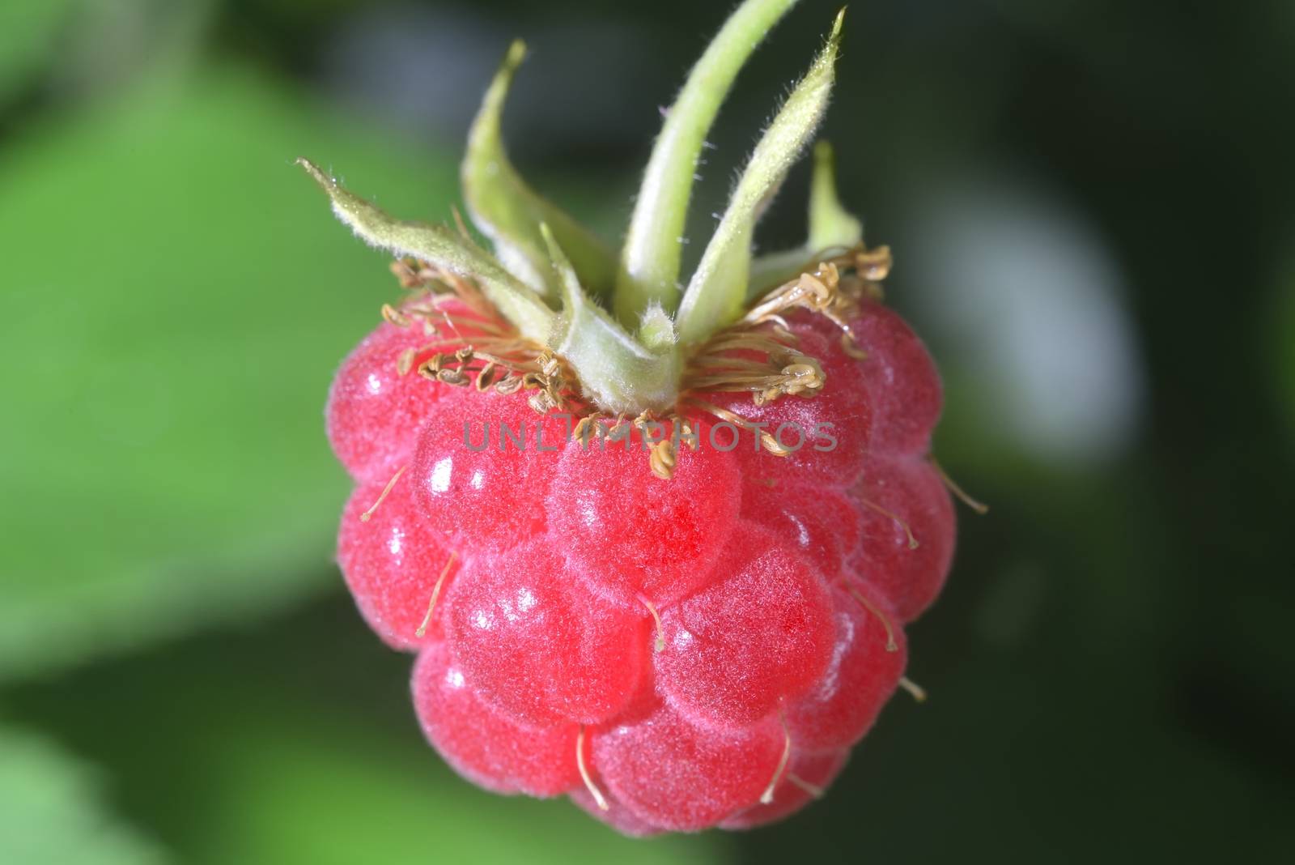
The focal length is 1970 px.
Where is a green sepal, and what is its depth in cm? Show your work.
Location: (753, 198)
Edge pixels: (685, 343), (843, 9)
Apparent span = √((843 - 685)² + (343 - 9)²) = 369 px
Real span ≈ 1.0 cm
Depth = focal length × real span / apparent span = 1970 × 1.0 / 369 = 5.3 cm
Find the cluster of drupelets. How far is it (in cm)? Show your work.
Location: (644, 564)
Edge pixels: (343, 532), (944, 574)
Apparent span = √((944 - 343)² + (574 - 532)²) = 602 px
Real span ≈ 1.7 cm
Depth = focal length × real span / apparent span = 1970 × 1.7 / 602 = 5.6 cm
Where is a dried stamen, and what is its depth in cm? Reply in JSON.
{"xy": [745, 425], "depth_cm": 5.6}
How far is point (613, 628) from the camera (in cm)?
5.5
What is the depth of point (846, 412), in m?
0.057
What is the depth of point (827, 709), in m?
0.058
